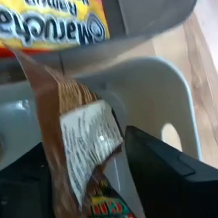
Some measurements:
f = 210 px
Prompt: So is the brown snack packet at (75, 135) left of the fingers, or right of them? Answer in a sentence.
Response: To bring the tool in line with the brown snack packet at (75, 135), nudge it left.

